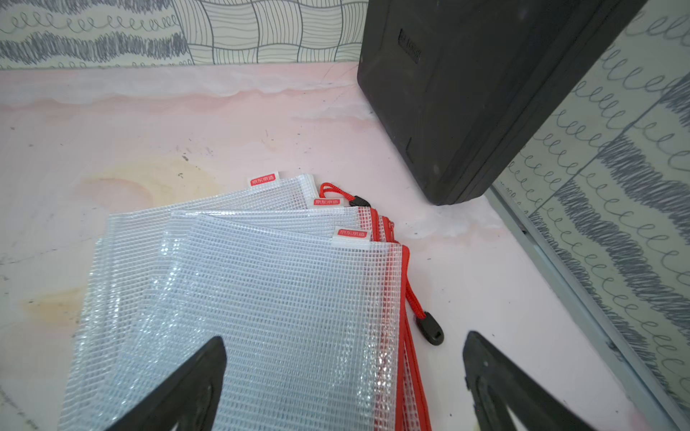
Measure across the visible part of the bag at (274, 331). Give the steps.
True span: about 17.9 cm
Edge pixels: (140, 321), (397, 341)
Span in pixels = sqrt((397 - 140)^2 + (341 - 321)^2) = 258 px
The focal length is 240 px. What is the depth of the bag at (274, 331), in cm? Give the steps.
Distance from the camera = focal length * true span / span in pixels = 240 * 17.9 / 258 = 16.7 cm
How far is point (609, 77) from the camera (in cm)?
22.5
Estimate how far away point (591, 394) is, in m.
0.178
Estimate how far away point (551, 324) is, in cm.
20.5
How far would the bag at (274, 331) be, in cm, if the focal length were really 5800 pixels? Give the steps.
Distance from the camera = focal length * true span / span in pixels = 5800 * 17.9 / 258 = 402.4 cm
